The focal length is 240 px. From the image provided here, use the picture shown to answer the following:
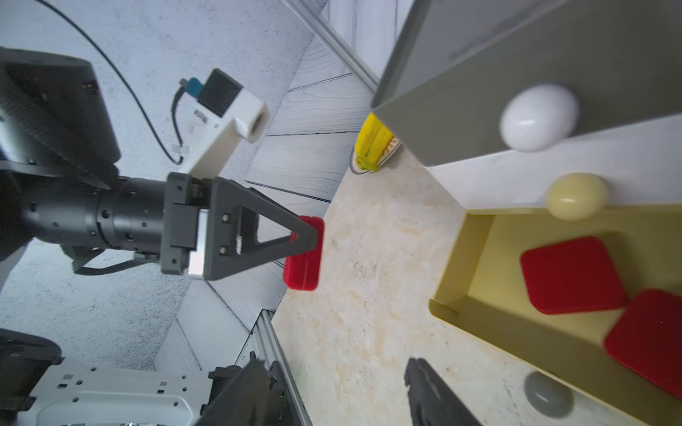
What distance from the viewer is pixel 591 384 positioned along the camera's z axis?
179 millimetres

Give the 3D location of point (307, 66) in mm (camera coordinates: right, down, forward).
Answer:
(-81, -412, 660)

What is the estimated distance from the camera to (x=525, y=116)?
10.9cm

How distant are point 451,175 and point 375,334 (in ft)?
0.817

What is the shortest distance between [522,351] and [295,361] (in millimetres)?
407

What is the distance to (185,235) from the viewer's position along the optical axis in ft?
0.511

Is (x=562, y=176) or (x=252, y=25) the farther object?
(x=252, y=25)

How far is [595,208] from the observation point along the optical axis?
141mm

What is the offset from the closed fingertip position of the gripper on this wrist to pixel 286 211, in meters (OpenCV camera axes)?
(-0.037, -0.060, 0.078)

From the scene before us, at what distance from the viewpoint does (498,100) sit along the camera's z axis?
0.127m

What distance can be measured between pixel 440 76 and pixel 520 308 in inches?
8.69

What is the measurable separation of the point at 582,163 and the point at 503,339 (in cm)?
16.9

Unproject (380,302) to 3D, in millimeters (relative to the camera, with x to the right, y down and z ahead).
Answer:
(69, 114, 380)

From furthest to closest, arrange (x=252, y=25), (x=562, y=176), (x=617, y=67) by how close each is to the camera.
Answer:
(x=252, y=25), (x=562, y=176), (x=617, y=67)

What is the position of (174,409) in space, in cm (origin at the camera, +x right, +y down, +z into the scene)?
(-23.1, 24.1, 33.6)

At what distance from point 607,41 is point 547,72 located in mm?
18

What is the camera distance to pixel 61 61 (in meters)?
0.138

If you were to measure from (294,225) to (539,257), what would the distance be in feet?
0.735

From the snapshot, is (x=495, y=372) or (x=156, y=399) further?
(x=156, y=399)

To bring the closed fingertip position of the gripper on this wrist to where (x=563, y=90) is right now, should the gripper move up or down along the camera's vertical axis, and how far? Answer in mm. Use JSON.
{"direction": "up", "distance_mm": 107}

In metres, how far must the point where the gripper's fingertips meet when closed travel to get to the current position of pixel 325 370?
0.369

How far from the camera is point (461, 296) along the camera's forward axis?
0.897 feet

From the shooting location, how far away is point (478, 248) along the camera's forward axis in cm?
27.8

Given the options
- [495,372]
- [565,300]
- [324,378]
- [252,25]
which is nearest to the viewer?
[565,300]

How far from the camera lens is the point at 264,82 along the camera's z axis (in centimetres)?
63.1

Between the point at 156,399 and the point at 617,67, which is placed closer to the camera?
the point at 617,67

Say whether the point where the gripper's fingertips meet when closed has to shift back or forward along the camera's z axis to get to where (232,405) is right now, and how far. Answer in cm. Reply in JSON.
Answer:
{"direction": "back", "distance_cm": 2.9}
